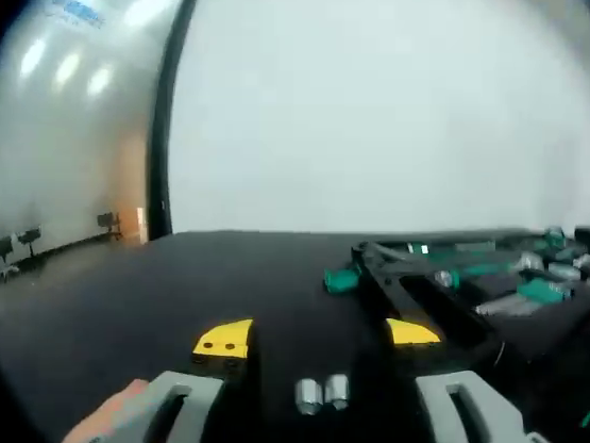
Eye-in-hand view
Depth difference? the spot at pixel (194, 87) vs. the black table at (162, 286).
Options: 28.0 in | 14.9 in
14.9 in
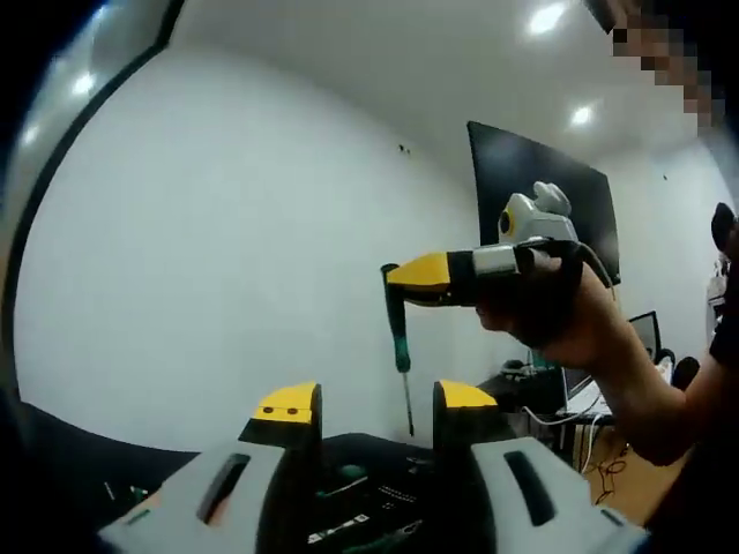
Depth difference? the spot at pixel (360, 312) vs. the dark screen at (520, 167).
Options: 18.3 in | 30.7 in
18.3 in
